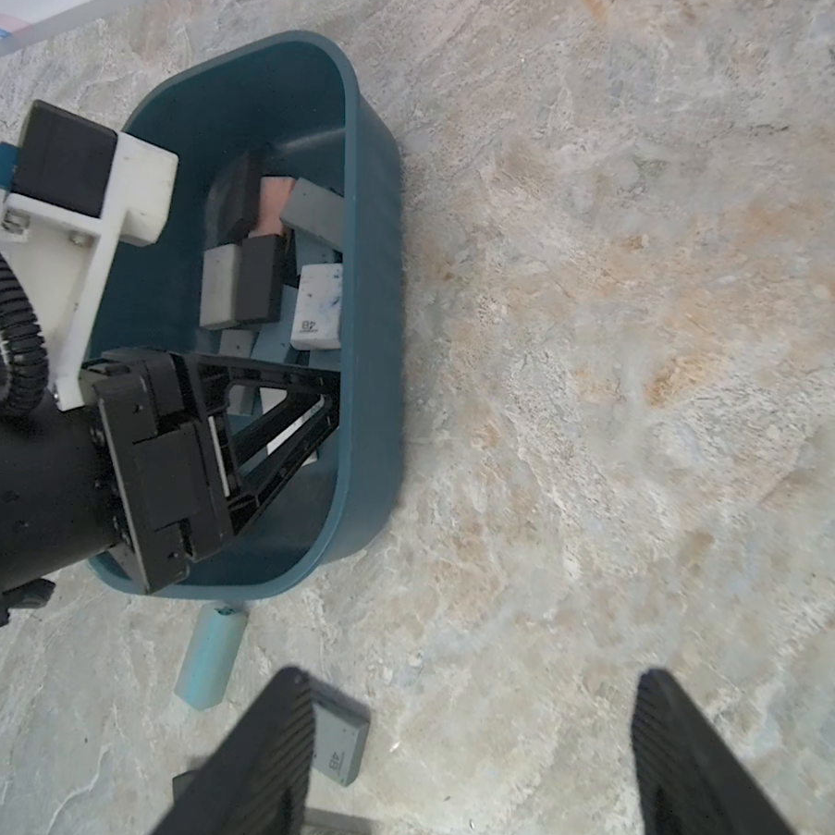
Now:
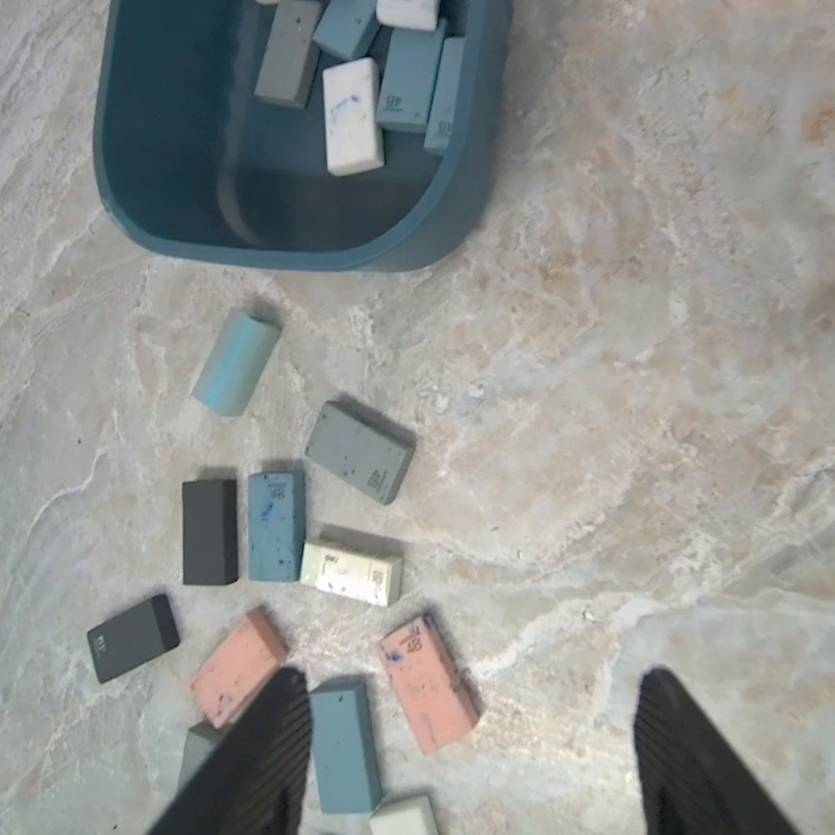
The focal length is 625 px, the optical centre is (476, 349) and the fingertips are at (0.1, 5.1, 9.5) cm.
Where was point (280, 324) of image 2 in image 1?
[246, 611]
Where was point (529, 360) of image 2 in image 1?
[456, 626]
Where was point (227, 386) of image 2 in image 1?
[204, 678]
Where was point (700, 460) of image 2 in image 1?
[613, 712]
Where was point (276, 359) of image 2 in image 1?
[246, 644]
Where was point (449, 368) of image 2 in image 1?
[390, 640]
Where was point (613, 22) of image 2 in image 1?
[483, 319]
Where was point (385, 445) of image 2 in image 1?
[340, 726]
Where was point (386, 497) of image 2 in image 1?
[345, 778]
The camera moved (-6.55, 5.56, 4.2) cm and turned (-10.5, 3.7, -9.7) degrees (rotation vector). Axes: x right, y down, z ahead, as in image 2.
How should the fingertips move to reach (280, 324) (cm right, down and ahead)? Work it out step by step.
Match in image 1: (246, 611)
Lens distortion: small, but non-square pixels can throw off triangulation
Depth ≈ 29.6 cm
Right of the camera = (x − centre x) × depth ÷ focal length = (280 − 476) × 29.6 ÷ 625 = -9.3 cm
Down from the camera = (y − centre y) × depth ÷ focal length = (324 − 349) × 29.6 ÷ 625 = -1.2 cm
Offset = (right, down, depth) − fingertips = (-9.3, -1.2, 29.6) − (0.1, 5.1, 9.5) = (-9.4, -6.3, 20.1) cm
If I closed now, would that point be between the fingertips? no
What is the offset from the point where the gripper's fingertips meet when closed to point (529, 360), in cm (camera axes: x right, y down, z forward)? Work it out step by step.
Match in image 1: (456, 626)
Lens distortion: small
Without the rotation = (456, 626) rotated by (10.5, -3.7, 9.7) degrees = (383, 490)
Disparity in x = 383 − 529 = -146 px
Pixels from centre = 383 − 476 = -93 px
Depth = (focal length × move right − pixels from centre × move ahead) ÷ disparity = (625 × (-6.55) − (-93) × 4.2) ÷ (-146) = (-4093.75 − (-390.6)) ÷ (-146) = -3703.15 ÷ (-146) = 25.4 cm
Right of the camera = (x − centre x) × depth ÷ focal length = (529 − 476) × 25.4 ÷ 625 = 2.2 cm
Down from the camera = (y − centre y) × depth ÷ focal length = (360 − 349) × 25.4 ÷ 625 = 0.4 cm
Offset = (right, down, depth) − fingertips = (2.2, 0.4, 25.4) − (0.1, 5.1, 9.5) = (2.1, -4.7, 15.9) cm
If I closed now, would that point be between the fingertips? no
